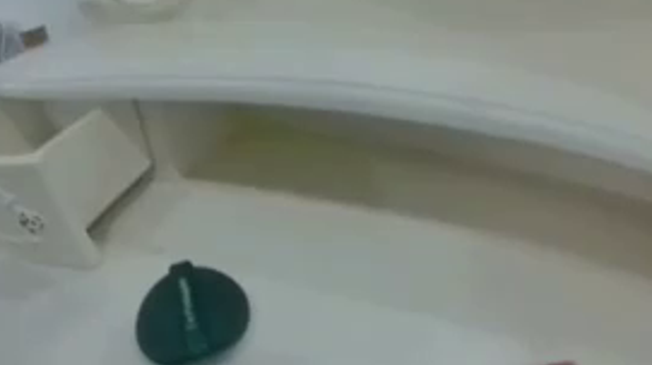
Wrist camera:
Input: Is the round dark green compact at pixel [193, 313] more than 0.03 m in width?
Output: Yes.
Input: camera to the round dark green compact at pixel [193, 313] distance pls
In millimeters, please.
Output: Approx. 157 mm.
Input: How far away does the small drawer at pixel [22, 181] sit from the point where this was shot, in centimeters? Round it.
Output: Approx. 16 cm.
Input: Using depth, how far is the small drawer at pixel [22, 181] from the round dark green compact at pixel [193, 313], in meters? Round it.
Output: Approx. 0.11 m.
